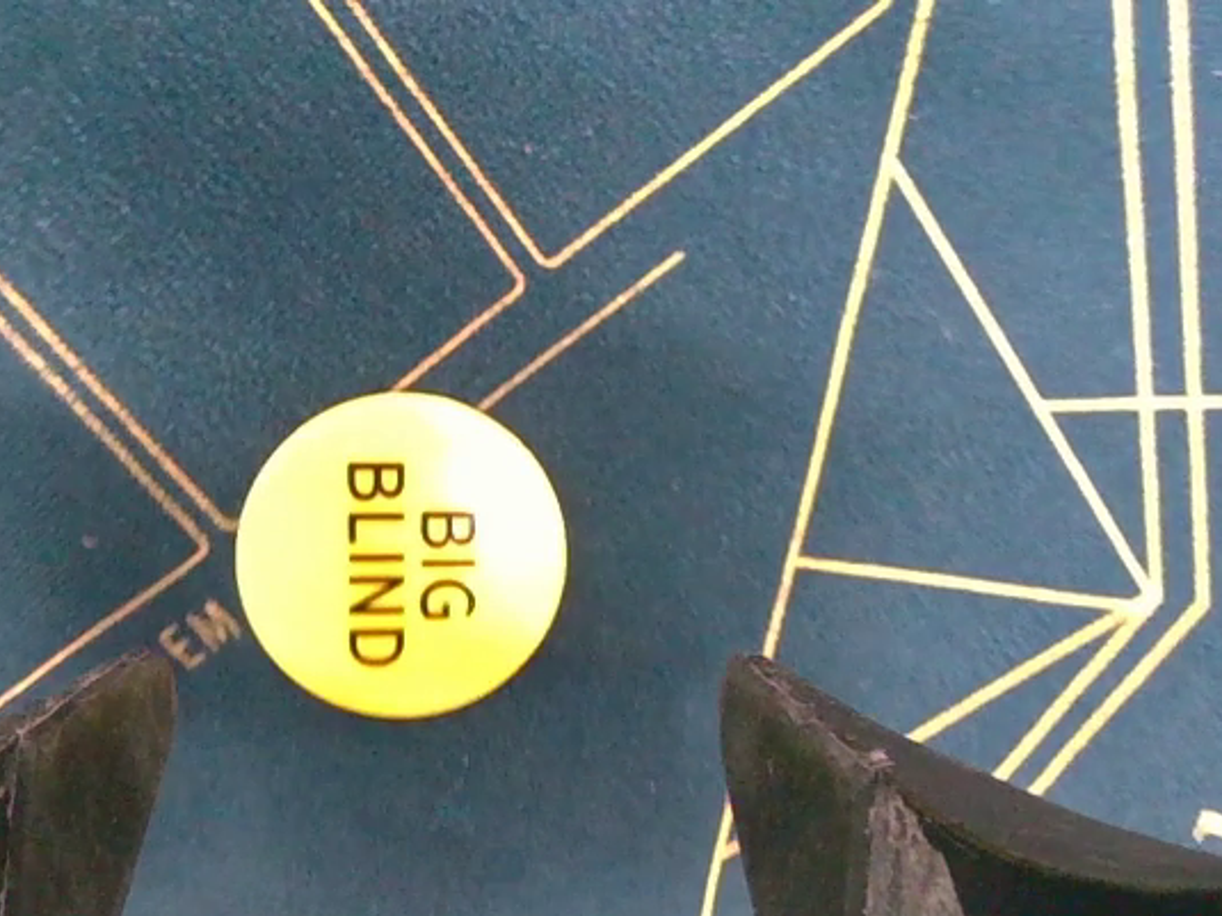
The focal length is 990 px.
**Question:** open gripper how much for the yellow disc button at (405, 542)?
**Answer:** 5.0 centimeters, roughly.

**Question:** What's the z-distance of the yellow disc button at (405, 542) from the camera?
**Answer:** Roughly 15.1 centimeters.

